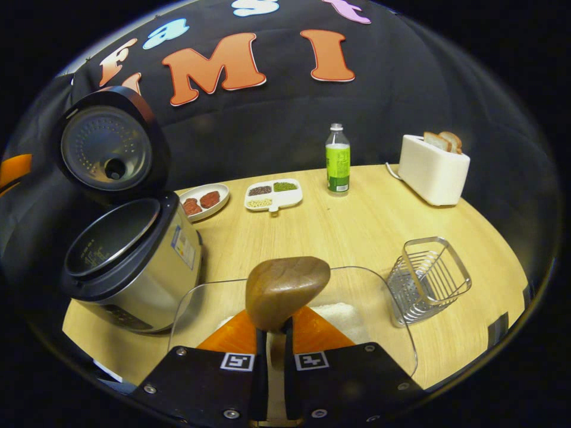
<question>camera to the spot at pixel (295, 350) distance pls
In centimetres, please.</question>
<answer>About 7 cm.</answer>
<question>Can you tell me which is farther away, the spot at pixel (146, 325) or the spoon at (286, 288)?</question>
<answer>The spot at pixel (146, 325).</answer>
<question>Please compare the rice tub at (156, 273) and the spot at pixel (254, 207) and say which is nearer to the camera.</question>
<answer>The rice tub at (156, 273).</answer>
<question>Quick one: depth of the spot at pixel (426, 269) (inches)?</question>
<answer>About 9 in.</answer>
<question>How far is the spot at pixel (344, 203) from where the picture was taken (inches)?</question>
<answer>About 18 in.</answer>
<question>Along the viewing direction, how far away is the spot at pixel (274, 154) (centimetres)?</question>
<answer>About 67 cm.</answer>
